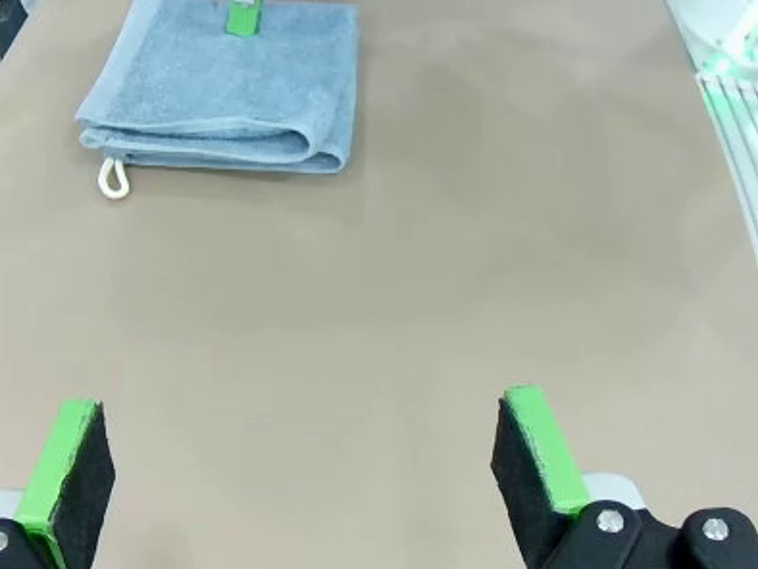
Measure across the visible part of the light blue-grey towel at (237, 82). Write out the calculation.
Actual size ≈ 19.1 cm
Opposite edges: (101, 75), (354, 89)
Apparent size = √((354 − 101)² + (89 − 75)²) = 253 px
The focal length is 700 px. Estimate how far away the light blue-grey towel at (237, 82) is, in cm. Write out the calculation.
Distance = focal length × actual size ÷ apparent size = 700 × 19.1 ÷ 253 = 52.8 cm
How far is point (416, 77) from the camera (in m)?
0.533
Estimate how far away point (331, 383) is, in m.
0.382
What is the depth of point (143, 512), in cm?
33.3
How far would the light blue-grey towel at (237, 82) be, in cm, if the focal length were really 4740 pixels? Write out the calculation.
Distance = focal length × actual size ÷ apparent size = 4740 × 19.1 ÷ 253 = 357.8 cm
